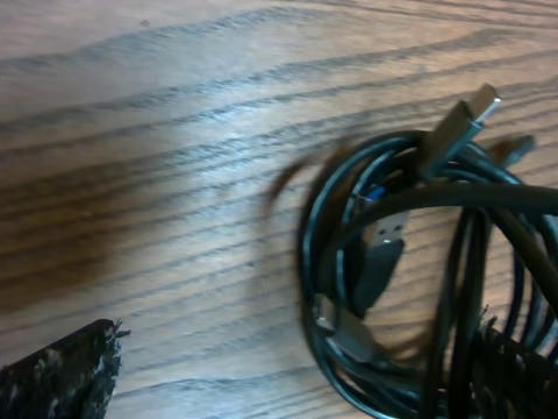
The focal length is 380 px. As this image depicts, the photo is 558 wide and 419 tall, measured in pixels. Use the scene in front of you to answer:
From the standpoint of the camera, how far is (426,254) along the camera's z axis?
0.160 meters

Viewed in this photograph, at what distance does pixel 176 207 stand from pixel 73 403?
61 millimetres

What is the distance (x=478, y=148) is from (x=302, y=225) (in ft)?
0.269

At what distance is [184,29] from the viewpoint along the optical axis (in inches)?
4.75

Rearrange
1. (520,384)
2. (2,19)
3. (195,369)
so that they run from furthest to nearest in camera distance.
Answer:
(195,369) → (2,19) → (520,384)

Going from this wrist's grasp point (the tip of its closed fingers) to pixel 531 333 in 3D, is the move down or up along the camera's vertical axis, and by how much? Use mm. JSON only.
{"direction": "down", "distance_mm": 27}

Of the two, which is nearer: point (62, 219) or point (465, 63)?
point (62, 219)

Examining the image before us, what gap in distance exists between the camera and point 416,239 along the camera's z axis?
0.518 feet

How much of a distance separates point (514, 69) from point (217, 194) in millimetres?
147

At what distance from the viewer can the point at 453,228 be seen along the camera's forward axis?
164mm

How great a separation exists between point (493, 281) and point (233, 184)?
13.4 cm

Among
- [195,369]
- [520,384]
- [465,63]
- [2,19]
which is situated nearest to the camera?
[520,384]

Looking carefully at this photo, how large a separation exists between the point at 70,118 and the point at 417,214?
5.14 inches

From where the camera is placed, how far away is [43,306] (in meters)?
0.116

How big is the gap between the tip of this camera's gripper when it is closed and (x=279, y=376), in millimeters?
57

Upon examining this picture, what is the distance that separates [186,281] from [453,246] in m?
0.114

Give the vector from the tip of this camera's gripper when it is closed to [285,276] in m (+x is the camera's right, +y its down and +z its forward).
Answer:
(-0.002, -0.009, 0.045)

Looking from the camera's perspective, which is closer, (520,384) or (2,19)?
(520,384)

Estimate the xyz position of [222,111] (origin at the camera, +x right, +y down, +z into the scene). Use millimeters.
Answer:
(-19, -33, 127)

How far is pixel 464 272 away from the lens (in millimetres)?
160

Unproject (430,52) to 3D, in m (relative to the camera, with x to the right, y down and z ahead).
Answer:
(0.062, -0.064, 0.151)

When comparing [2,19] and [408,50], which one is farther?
[408,50]

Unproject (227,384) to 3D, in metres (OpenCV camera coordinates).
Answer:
(-0.018, 0.063, 0.137)

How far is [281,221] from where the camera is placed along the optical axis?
0.138 meters

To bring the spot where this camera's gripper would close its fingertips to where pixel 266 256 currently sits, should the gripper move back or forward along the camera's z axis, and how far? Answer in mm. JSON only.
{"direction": "forward", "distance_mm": 42}

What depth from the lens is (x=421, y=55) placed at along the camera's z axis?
0.150 metres

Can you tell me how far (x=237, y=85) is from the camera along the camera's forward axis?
12.8cm
